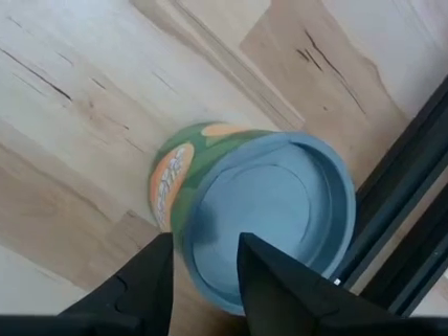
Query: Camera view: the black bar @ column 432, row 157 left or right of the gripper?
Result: Right
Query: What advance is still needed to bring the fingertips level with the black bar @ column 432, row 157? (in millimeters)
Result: 96 mm
